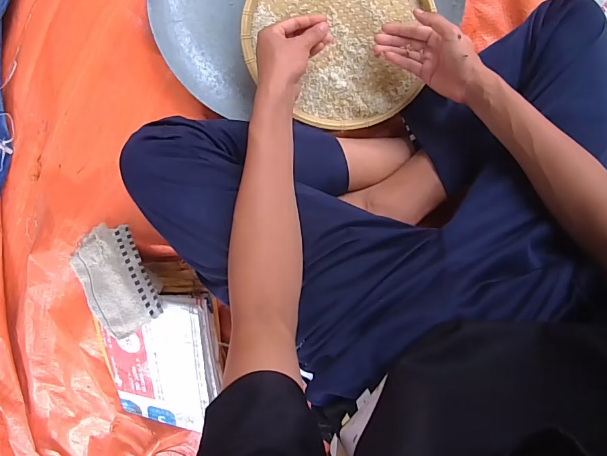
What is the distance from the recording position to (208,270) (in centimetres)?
47.9

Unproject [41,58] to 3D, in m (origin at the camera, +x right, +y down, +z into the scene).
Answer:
(-0.528, -0.320, 0.651)

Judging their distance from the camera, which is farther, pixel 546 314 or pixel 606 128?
pixel 606 128

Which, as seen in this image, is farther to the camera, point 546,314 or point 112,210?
point 112,210

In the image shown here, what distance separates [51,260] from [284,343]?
564 mm

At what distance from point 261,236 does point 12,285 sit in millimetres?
756

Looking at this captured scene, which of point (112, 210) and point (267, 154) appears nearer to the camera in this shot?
point (267, 154)

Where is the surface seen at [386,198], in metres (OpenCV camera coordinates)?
(0.109, -0.038, 0.534)

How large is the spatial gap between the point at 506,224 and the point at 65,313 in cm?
78.6

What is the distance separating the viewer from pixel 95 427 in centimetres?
81.5

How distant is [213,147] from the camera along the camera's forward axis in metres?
0.481

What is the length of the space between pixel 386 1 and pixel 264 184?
12.44 inches

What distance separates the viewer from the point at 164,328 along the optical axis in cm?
62.7

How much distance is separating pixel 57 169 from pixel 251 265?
0.510 metres

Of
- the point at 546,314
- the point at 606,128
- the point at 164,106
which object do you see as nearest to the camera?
the point at 546,314

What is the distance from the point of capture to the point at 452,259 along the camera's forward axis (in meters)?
0.409

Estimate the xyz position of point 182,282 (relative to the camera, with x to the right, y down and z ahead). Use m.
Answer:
(-0.202, 0.094, 0.669)

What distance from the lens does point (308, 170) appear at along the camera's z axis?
0.521m

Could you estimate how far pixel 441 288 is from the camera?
38.7 cm

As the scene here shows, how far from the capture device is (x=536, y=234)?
0.389 m

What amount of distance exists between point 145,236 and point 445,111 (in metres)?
0.504

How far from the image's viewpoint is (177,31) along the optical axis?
57.2 cm

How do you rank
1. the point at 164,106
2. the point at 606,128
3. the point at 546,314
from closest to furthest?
the point at 546,314 < the point at 606,128 < the point at 164,106
